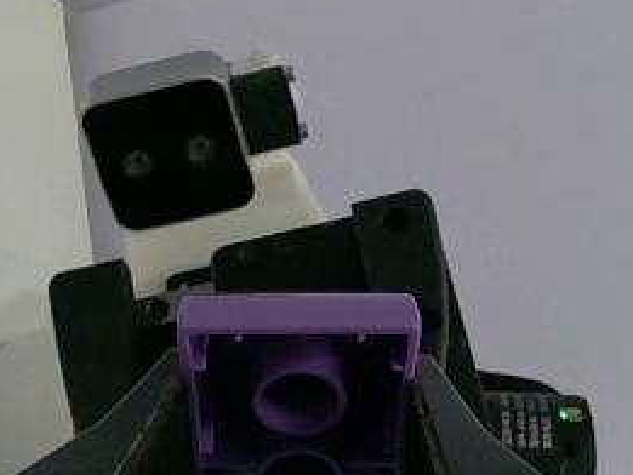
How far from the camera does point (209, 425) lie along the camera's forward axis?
133 millimetres

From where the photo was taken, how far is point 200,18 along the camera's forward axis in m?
0.92

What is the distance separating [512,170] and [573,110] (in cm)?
7.5

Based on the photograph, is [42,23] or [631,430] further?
[42,23]

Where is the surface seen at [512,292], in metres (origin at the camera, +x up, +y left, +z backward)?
(-0.048, -0.172, -0.827)

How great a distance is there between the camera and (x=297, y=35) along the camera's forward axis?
89.1 centimetres

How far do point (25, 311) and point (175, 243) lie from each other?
1.645 ft

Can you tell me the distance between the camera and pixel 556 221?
0.82 meters

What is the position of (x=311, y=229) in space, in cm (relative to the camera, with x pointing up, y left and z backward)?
(0.2, 0.1, -25.3)

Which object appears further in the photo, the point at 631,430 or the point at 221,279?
the point at 631,430

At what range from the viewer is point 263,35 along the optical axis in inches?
35.38

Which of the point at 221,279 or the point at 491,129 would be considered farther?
the point at 491,129

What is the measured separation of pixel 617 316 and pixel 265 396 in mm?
725

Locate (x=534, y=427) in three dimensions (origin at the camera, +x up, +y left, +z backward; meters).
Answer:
(-0.061, -0.070, -0.299)

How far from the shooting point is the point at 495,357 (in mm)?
824

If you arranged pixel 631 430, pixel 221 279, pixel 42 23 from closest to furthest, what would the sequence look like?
pixel 221 279, pixel 631 430, pixel 42 23

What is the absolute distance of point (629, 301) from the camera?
2.640ft

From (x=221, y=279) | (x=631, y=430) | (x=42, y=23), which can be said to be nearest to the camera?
(x=221, y=279)

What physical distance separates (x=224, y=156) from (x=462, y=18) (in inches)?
25.21

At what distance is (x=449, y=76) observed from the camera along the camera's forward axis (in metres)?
0.86

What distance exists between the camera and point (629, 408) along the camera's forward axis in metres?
0.80

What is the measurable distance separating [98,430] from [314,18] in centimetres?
81.5

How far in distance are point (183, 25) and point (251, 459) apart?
82.7cm
